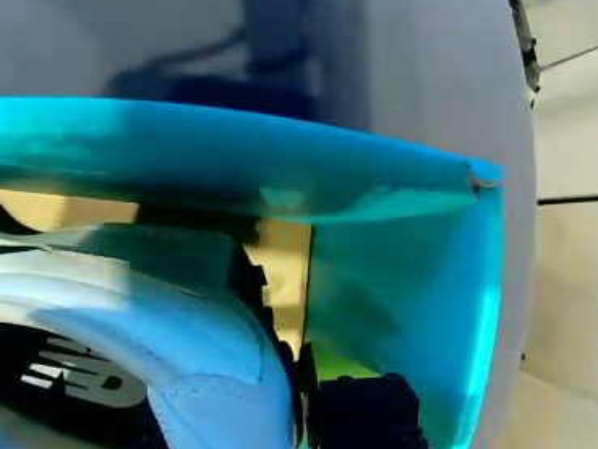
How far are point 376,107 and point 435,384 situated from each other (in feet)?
0.625

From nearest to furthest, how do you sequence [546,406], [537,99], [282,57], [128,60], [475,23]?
1. [128,60]
2. [282,57]
3. [475,23]
4. [546,406]
5. [537,99]

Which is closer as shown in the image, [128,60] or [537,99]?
[128,60]

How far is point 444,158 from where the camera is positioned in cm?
7.1

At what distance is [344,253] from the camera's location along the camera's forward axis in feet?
0.525

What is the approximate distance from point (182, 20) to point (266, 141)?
7.39 inches

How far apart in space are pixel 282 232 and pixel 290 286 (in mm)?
32

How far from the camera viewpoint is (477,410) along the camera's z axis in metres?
0.075

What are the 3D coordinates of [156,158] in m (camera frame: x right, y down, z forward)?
(-0.032, -0.015, 0.071)

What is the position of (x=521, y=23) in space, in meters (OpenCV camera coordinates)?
(1.234, -1.075, 1.340)

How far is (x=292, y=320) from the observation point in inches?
7.96

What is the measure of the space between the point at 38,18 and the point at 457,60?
0.340 meters

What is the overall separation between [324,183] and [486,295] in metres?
0.051

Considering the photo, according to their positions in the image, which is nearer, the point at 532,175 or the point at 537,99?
the point at 532,175

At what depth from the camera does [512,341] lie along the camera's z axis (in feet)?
0.882

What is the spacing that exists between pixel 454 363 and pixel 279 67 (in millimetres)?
197

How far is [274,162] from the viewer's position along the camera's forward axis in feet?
0.240

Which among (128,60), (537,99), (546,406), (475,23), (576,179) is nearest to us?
(128,60)

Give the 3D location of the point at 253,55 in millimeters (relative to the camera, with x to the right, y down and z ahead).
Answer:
(-29, -109, 202)

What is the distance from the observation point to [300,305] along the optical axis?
20.4 centimetres

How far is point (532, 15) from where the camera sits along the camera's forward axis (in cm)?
123.6

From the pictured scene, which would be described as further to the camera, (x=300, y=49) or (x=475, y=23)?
(x=475, y=23)

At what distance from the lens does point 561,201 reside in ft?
2.817
